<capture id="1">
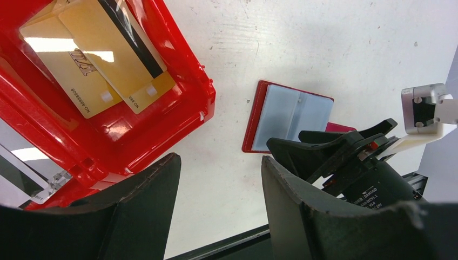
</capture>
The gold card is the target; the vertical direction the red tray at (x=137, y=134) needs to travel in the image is up.
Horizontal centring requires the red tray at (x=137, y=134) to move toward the right.
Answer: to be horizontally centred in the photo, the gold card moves right.
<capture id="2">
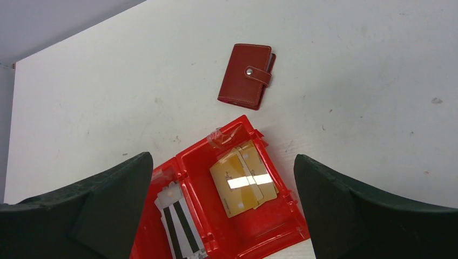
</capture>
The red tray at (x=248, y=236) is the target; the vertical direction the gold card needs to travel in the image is down.
